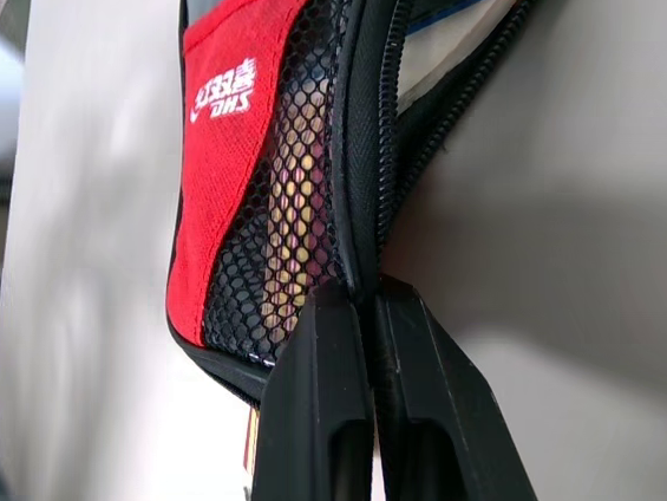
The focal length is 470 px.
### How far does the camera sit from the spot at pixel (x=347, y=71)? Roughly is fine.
9 cm

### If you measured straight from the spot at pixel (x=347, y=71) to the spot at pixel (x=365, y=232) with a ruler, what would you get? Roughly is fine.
3 cm

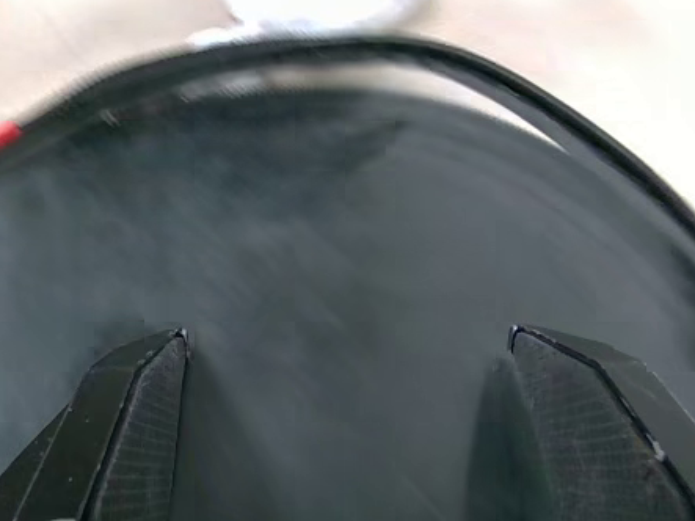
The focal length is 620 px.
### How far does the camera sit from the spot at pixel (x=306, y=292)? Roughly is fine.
11 cm

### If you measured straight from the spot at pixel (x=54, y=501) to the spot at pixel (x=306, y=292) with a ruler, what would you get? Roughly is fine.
6 cm

